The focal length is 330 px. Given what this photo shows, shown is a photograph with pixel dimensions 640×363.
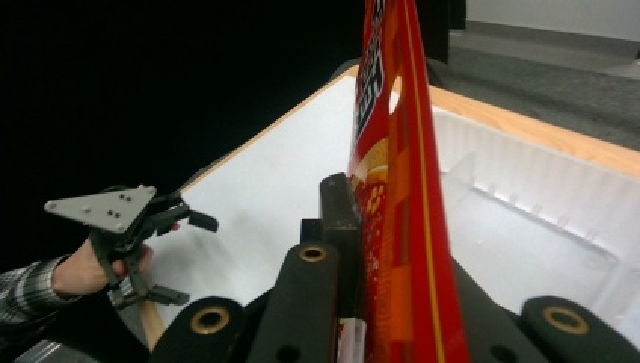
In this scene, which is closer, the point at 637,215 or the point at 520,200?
the point at 637,215

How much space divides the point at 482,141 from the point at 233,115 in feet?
3.112

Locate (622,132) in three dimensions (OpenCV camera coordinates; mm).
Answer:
(1011, -162, 1087)

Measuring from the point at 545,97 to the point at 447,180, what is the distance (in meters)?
1.234

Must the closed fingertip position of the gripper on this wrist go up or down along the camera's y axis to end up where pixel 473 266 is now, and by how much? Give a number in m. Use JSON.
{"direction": "down", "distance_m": 0.084}

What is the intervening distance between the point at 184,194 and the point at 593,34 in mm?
1655

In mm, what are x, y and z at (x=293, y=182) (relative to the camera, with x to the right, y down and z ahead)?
(-40, 2, 507)

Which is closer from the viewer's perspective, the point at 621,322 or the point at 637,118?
the point at 621,322

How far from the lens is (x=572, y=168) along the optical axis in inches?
11.62

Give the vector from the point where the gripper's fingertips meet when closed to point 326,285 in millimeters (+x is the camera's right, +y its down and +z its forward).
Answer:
(-7, 13, -49)

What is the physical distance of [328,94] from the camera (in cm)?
63.8

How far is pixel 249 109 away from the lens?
1.204 metres

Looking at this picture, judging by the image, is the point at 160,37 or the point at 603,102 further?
the point at 603,102

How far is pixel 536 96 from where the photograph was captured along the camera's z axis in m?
1.303

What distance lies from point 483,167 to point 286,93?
1054 millimetres

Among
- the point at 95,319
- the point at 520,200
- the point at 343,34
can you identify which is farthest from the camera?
the point at 343,34

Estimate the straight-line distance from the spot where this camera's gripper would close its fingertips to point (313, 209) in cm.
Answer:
35.1

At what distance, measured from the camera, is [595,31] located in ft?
4.324

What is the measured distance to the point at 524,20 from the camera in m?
1.495

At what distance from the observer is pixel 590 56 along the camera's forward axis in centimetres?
134.3

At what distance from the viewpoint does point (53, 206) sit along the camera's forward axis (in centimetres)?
32.2

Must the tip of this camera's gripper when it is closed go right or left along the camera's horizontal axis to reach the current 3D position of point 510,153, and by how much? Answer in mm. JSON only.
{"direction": "right", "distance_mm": 190}

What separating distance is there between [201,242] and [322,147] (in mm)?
238

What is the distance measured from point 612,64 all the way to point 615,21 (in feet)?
0.509

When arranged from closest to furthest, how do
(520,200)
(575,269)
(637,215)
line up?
(637,215), (575,269), (520,200)

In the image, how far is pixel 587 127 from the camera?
1138 millimetres

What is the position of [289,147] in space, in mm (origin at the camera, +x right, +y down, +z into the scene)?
(-52, -58, 567)
